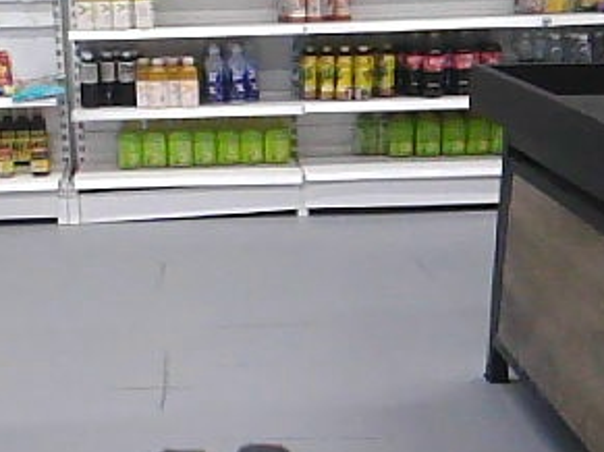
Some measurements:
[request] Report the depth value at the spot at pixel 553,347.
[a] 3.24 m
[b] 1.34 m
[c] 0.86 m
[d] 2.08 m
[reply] [d]
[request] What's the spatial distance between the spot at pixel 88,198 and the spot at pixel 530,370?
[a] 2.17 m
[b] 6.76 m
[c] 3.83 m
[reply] [a]
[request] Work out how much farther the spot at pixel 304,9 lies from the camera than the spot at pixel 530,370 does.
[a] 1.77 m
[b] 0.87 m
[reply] [a]
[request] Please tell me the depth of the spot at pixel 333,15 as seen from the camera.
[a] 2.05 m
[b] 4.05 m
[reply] [b]
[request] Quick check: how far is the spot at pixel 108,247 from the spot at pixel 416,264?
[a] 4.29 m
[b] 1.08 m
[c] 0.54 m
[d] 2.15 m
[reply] [b]
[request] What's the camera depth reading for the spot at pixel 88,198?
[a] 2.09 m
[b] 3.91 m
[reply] [b]
